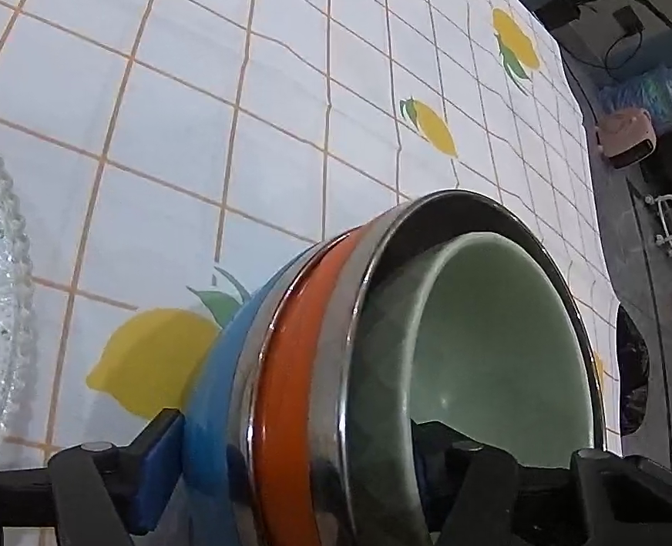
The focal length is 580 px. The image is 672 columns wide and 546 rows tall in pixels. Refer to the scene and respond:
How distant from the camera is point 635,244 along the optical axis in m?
2.024

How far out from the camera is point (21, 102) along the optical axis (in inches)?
6.50

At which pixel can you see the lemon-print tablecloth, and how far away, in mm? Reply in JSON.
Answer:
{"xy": [285, 41], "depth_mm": 266}

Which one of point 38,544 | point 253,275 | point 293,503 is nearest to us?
point 293,503

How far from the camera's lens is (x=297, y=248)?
0.232 meters

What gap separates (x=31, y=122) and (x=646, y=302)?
2199 millimetres

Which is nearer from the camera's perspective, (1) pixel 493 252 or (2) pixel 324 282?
(2) pixel 324 282

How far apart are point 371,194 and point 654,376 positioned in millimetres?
1959

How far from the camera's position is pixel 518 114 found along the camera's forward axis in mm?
445

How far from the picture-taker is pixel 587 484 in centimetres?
8.3

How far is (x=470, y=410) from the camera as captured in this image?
18.4 centimetres

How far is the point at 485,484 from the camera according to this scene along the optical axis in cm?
8.8

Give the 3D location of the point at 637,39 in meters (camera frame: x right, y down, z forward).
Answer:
(1.296, -0.985, 2.059)

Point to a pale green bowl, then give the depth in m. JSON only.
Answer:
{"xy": [501, 326], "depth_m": 0.175}

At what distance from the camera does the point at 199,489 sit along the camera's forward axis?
0.119 metres

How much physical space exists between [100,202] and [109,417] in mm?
70

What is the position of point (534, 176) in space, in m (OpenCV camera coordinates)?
(0.155, -0.075, 0.426)

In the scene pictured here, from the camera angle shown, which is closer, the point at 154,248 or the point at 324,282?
the point at 324,282

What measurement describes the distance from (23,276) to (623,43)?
2.556 m
